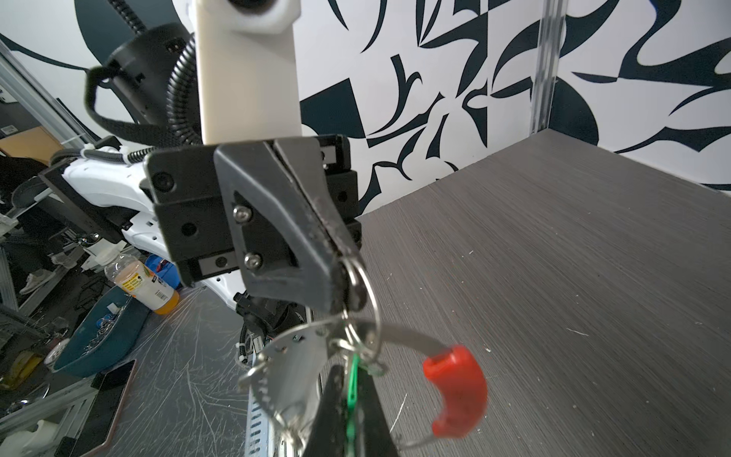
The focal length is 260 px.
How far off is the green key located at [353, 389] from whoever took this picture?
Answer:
Its depth is about 7.9 cm.
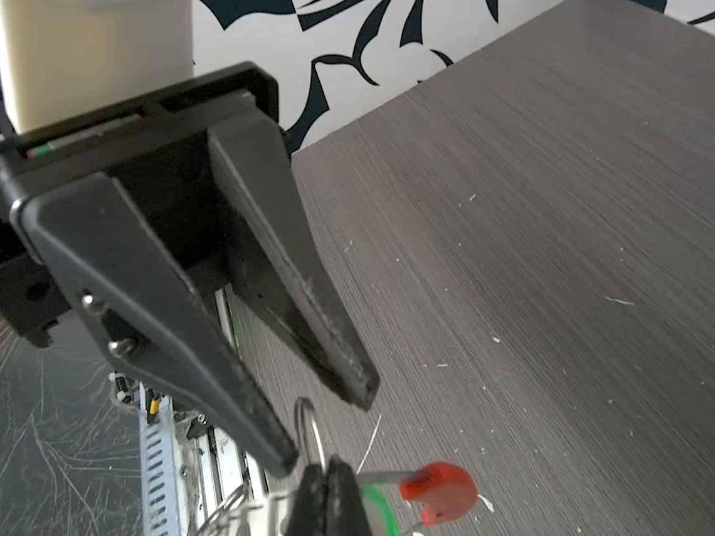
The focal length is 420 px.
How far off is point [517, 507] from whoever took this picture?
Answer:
Its depth is about 35.4 cm.
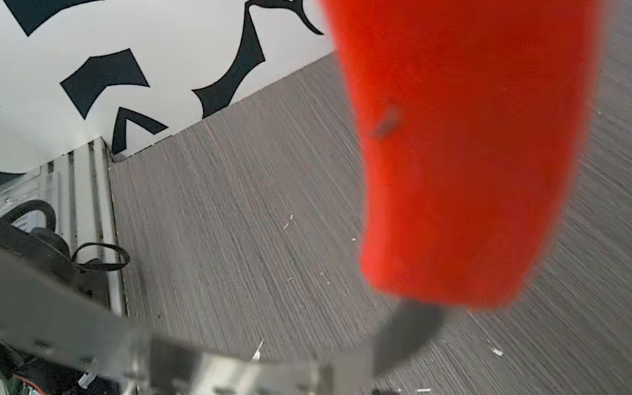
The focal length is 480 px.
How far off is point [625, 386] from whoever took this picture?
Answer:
Its depth is about 32.9 cm.
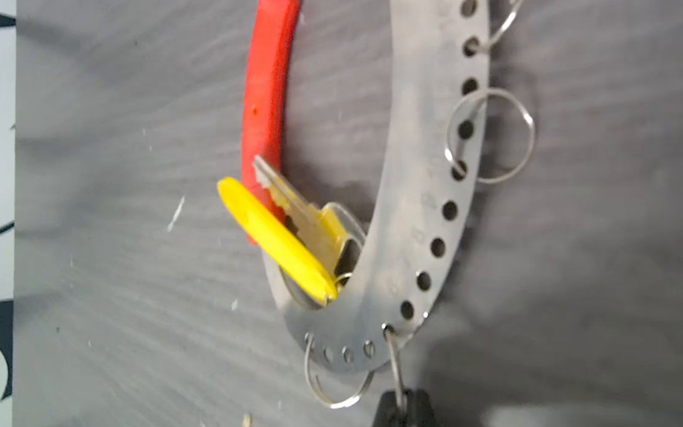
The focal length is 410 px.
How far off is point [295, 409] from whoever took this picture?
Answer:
Its depth is about 14.0 cm.
